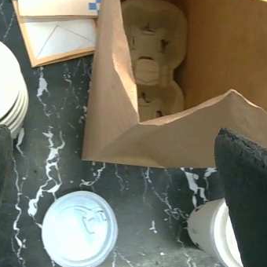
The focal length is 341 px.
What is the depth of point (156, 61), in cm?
49.8
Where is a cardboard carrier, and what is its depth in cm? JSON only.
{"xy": [153, 59], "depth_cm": 50.1}
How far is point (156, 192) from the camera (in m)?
0.466
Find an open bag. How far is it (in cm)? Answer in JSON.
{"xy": [216, 59], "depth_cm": 35.4}
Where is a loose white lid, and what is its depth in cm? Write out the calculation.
Position in the image: (79, 230)
Edge pixels: (43, 243), (115, 218)
Span in pixels = √((115 − 43)² + (243 − 218)²) = 76 px
Physical span ≈ 9.3 cm
Depth = focal length × physical span / span in pixels = 341 × 9.3 / 76 = 41.7 cm
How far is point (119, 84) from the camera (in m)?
0.192
